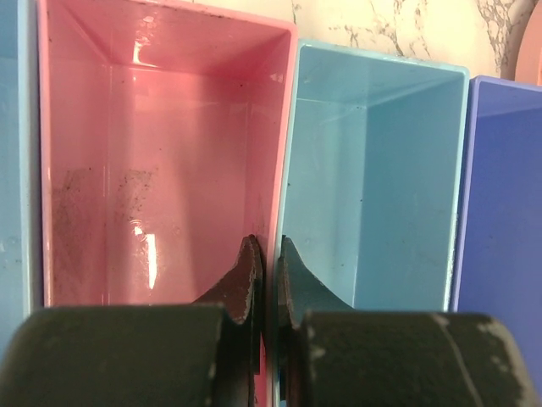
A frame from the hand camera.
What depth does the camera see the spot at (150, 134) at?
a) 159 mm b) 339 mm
a)

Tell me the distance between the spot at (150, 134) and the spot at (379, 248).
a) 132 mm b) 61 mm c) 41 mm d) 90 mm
a)

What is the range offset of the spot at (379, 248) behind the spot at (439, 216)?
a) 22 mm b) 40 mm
b)

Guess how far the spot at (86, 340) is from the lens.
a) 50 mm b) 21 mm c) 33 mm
c)

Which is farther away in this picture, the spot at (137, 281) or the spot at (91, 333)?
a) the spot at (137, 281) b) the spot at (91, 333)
a)

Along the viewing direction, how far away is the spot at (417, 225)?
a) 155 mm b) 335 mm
a)

